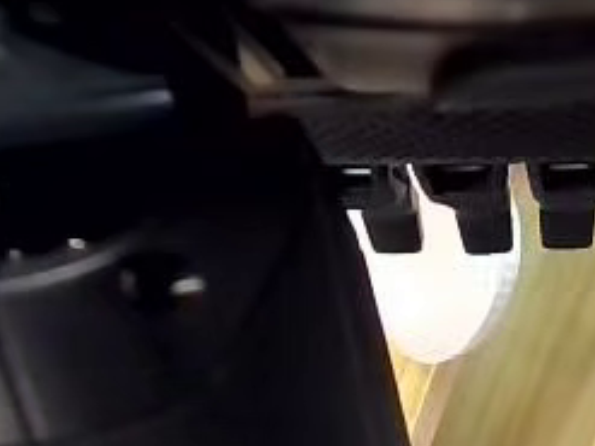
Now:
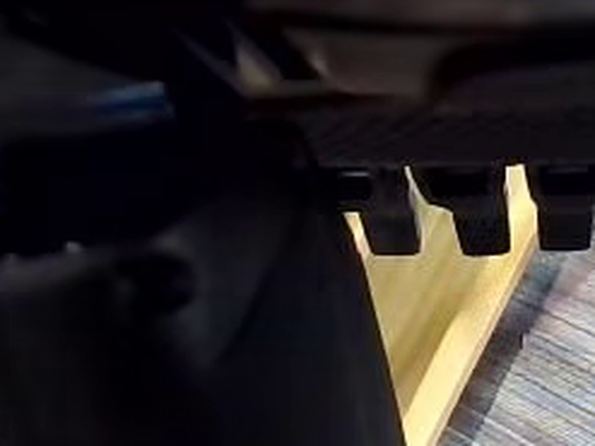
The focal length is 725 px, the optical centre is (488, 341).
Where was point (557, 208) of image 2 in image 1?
on the gripper
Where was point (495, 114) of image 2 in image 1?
on the gripper
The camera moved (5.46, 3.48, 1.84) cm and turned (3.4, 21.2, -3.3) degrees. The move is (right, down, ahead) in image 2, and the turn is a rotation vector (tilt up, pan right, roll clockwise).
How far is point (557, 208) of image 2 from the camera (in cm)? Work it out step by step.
In image 1: it moves with the camera, so can't triangulate
Depth by eye ≈ 10.6 cm
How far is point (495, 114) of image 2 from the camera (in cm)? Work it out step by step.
In image 1: it moves with the camera, so can't triangulate
Depth by eye ≈ 6.0 cm
